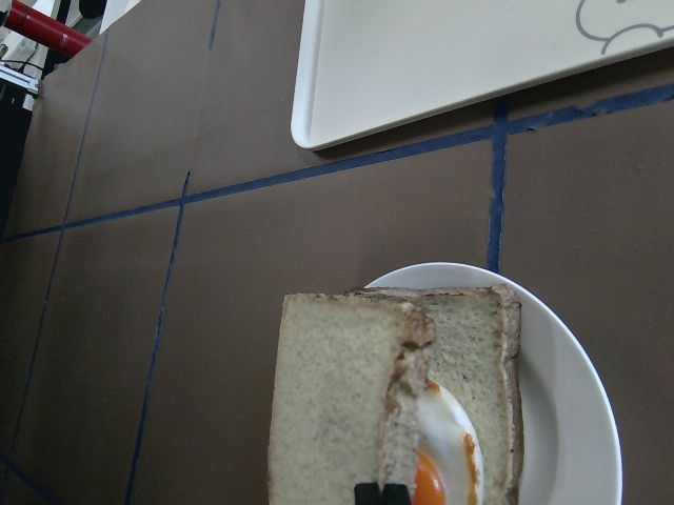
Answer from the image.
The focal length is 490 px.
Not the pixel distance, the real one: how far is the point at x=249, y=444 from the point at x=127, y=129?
I'd say 55.7 centimetres.
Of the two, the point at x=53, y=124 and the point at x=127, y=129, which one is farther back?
The more distant is the point at x=53, y=124.
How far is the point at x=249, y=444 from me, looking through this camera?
Somewhere near 42.1 centimetres.
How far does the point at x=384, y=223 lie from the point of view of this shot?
37.4 centimetres.
